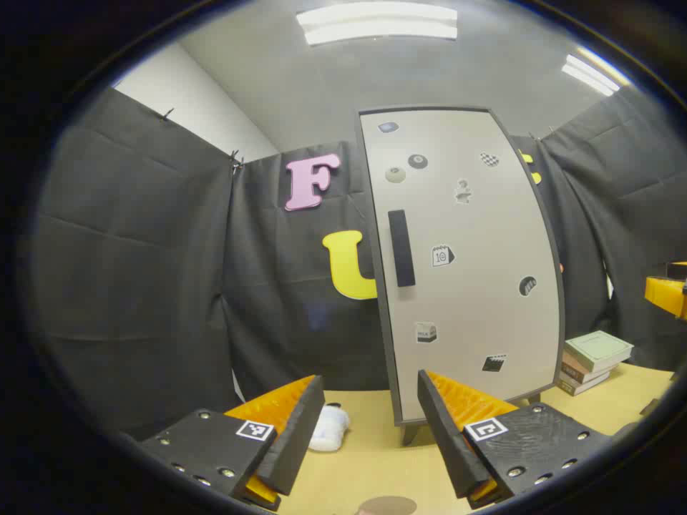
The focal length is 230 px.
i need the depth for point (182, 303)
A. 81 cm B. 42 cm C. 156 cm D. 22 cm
A
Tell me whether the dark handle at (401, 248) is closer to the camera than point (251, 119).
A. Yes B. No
A
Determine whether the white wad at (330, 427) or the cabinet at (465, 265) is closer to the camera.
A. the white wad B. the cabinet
B
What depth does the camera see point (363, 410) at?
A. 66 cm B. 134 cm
A
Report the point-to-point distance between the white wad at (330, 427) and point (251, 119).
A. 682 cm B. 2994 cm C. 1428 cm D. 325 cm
D
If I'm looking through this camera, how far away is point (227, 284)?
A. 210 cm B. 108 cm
B
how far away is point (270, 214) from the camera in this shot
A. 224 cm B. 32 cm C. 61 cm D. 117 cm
D
